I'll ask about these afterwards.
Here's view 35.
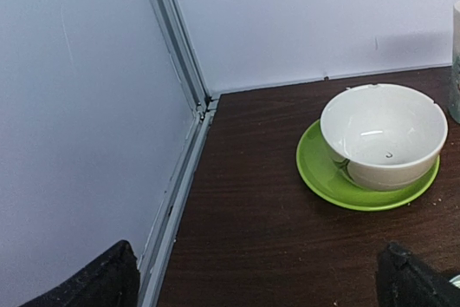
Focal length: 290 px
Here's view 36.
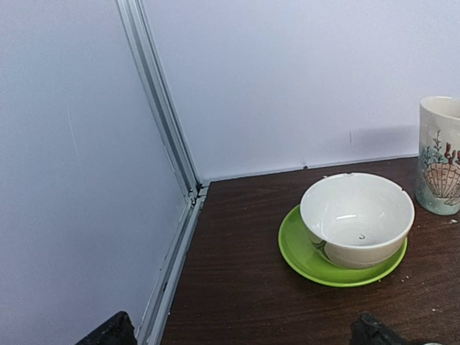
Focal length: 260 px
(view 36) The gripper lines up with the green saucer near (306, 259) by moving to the right.
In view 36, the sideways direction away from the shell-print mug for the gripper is left.
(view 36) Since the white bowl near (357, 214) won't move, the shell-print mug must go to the left in the image to meet it.
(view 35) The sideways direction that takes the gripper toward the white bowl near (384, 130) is right.
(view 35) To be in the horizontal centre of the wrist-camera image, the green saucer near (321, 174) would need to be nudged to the left.
